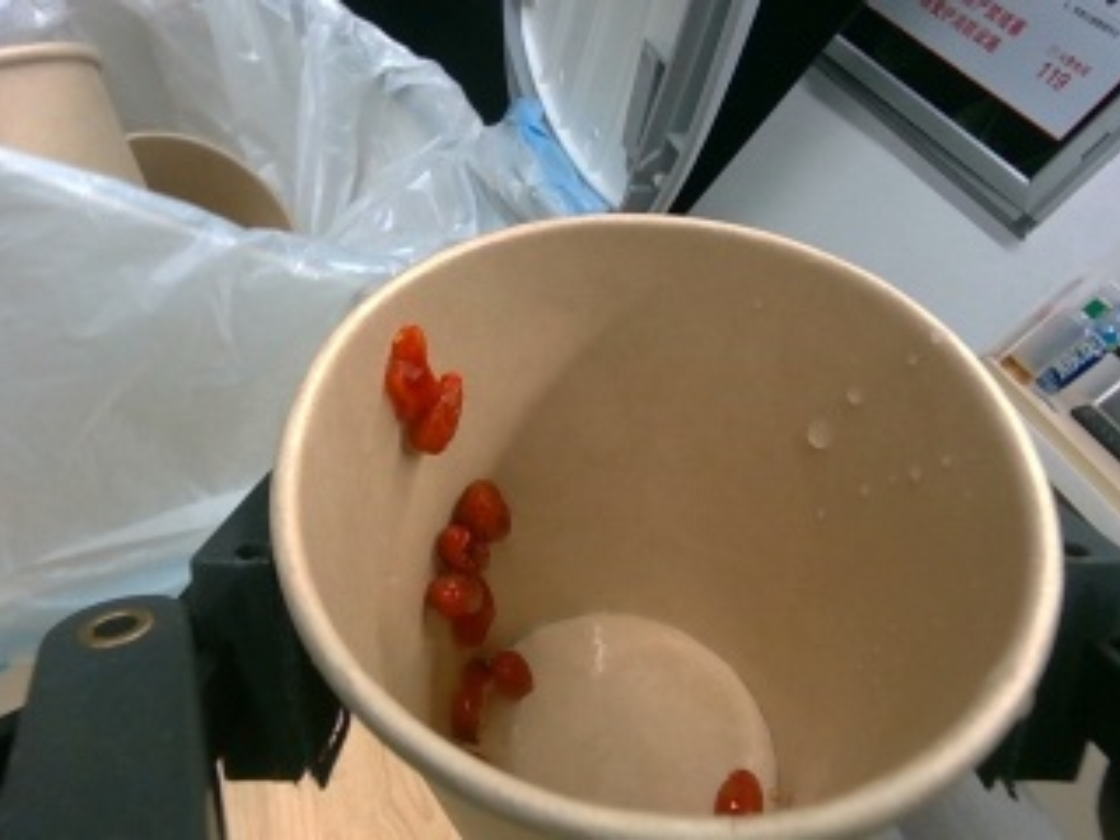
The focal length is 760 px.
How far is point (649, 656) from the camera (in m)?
0.144
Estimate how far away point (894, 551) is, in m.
0.089
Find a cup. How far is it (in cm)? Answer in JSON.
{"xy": [775, 572], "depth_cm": 11.9}
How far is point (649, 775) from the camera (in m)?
0.119
